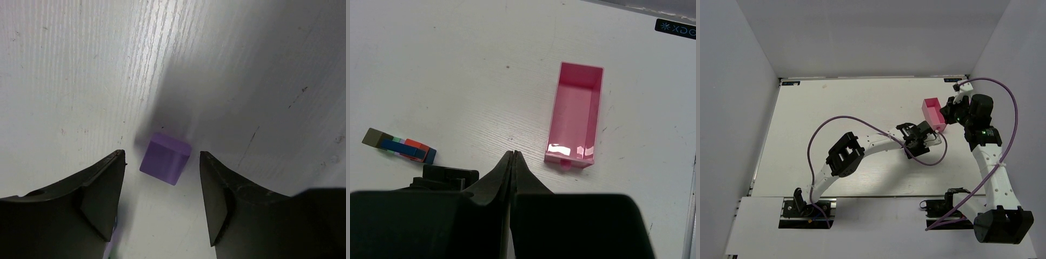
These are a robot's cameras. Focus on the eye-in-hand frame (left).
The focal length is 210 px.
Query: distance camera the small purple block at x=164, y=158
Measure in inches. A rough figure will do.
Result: 6 inches
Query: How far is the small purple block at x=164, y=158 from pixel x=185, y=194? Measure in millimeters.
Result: 48 millimeters
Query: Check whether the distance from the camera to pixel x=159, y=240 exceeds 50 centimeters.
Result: no
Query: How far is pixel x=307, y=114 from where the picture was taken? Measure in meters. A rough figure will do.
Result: 0.13 meters
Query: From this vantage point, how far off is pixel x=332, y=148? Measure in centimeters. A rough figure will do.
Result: 14 centimeters
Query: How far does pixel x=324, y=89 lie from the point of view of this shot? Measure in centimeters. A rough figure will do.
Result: 12 centimeters
